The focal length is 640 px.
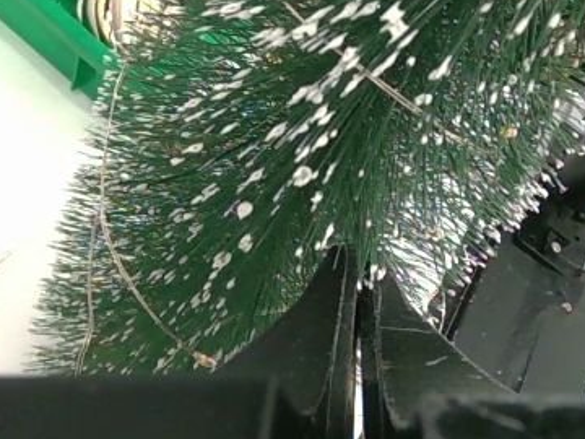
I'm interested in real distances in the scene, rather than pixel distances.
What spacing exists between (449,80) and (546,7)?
22 millimetres

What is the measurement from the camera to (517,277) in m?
0.51

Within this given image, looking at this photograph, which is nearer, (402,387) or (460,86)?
(402,387)

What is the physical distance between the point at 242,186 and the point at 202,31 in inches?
1.38

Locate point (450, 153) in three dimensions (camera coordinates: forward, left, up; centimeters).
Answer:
(12.9, -3.3, 1.4)

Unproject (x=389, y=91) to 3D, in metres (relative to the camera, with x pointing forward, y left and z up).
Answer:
(0.118, -0.018, 0.024)

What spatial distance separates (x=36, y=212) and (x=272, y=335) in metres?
0.34

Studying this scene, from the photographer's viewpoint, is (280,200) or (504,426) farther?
(280,200)

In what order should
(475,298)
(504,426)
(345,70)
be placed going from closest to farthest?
(504,426) < (345,70) < (475,298)

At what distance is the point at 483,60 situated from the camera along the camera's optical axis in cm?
11.5

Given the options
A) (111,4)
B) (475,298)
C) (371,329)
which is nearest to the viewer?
(371,329)

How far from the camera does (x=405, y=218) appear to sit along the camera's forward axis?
13.8 centimetres

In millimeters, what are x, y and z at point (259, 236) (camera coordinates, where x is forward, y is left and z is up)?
(147, 7, -4)

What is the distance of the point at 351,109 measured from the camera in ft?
0.40

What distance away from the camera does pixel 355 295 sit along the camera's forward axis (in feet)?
0.37

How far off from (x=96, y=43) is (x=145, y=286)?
273 mm

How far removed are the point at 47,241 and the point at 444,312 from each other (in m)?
0.28

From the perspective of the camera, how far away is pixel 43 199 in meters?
0.40

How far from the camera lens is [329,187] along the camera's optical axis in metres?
0.13

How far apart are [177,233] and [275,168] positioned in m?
0.04

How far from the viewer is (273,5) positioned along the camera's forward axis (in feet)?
0.41

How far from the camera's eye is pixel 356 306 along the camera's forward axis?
0.11 m

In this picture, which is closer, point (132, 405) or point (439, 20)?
point (132, 405)
